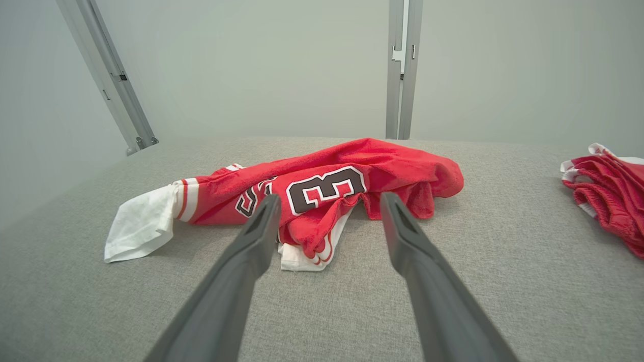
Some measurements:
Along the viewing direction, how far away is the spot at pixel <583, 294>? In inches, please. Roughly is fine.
approximately 8 inches
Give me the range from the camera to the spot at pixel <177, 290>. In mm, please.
approximately 244 millimeters
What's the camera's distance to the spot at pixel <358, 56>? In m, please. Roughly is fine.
approximately 0.70 meters
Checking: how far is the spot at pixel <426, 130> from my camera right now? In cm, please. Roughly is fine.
approximately 76 centimeters
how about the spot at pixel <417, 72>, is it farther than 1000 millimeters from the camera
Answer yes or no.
no
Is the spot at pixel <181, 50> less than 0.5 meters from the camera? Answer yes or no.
no
